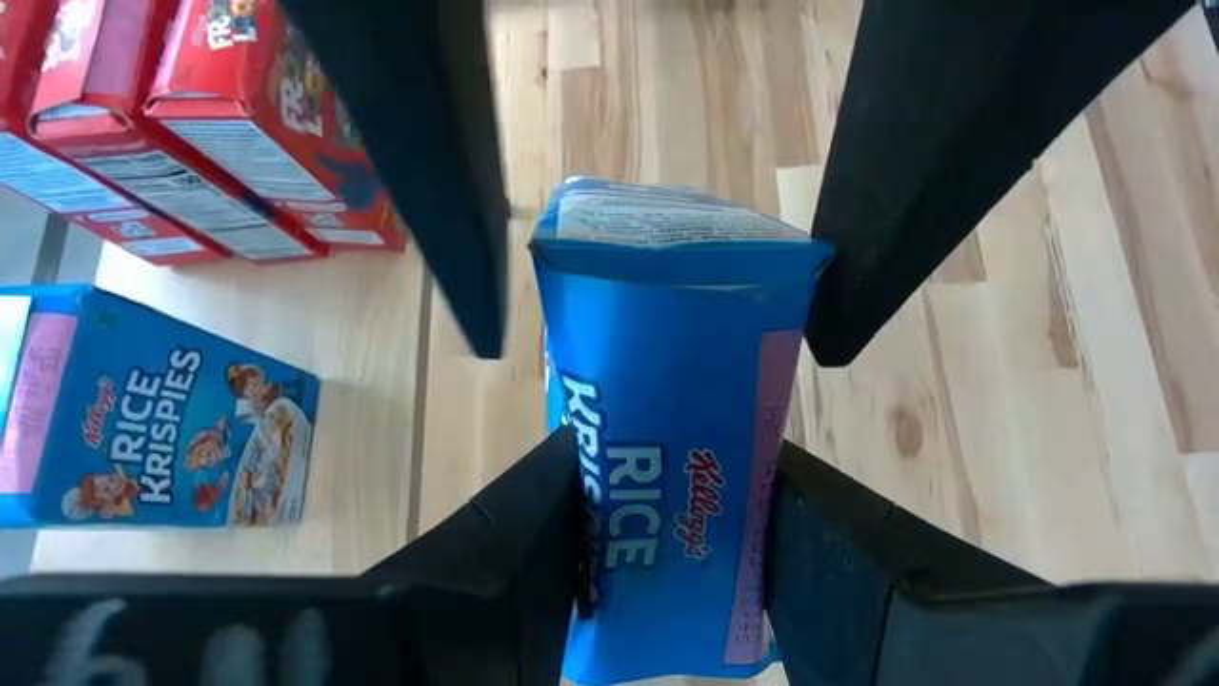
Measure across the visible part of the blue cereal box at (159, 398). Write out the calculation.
True size ≈ 7.4 cm
Endpoints: (158, 524), (160, 315)
Apparent size = √((160 − 158)² + (524 − 315)²) = 209 px
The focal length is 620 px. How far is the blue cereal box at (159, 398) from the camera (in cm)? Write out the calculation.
Distance from the camera = focal length × true size / apparent size = 620 × 7.4 / 209 = 22.0 cm
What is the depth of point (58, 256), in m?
1.613
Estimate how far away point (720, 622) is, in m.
0.090
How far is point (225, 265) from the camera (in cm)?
33.4
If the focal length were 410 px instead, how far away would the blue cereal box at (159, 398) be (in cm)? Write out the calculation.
Distance from the camera = focal length × true size / apparent size = 410 × 7.4 / 209 = 14.5 cm
